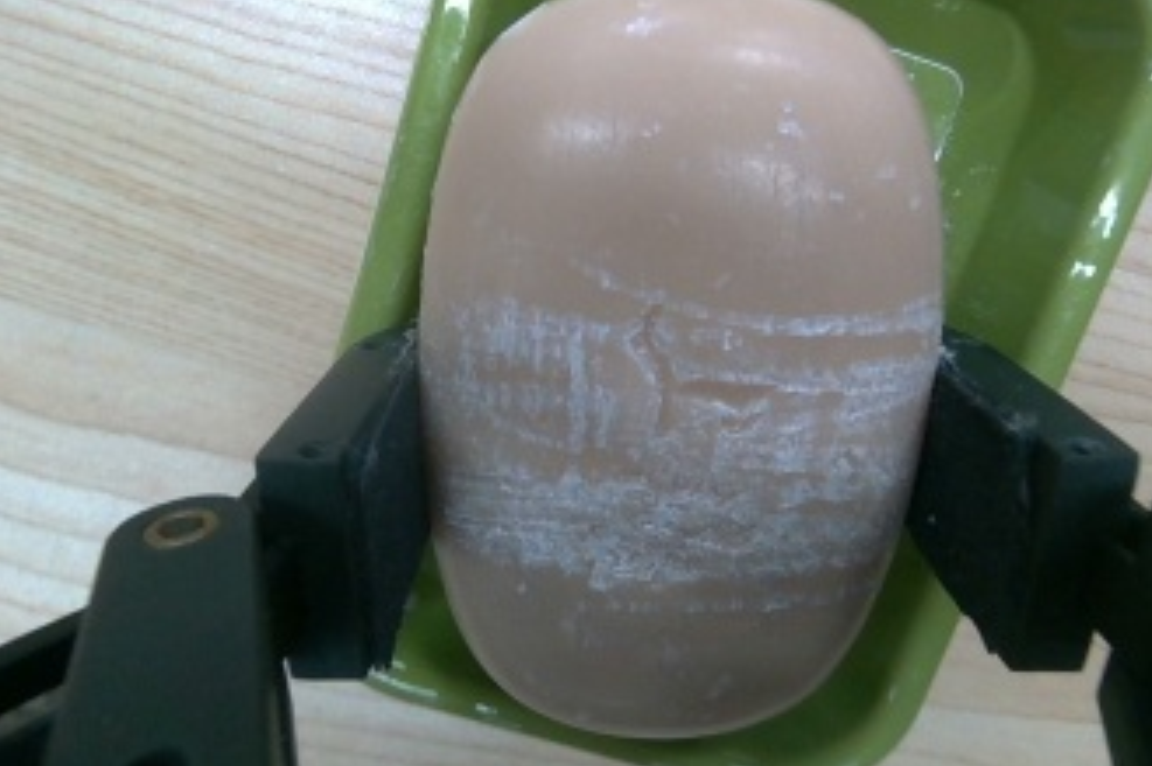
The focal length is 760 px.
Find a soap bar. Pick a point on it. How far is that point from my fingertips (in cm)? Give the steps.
Where the fingertips would meet: pixel (678, 397), depth ≈ 11.2 cm
Soap bar: pixel (677, 309), depth ≈ 6.9 cm
Forward = object depth - fingertip depth = 6.9 - 11.2 = -4.3 cm
Right of the fingertips ≈ -0.4 cm
Down from the fingertips ≈ -1.0 cm
Straight-line distance = √(forward² + right² + down²) = √((-4.3)² + (-0.4)² + (-1.0)²) = 4.4 cm
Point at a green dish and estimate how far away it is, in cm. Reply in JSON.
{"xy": [1034, 22], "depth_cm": 11.0}
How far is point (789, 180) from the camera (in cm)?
6.8
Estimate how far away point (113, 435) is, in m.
0.135
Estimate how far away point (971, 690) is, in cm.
14.7
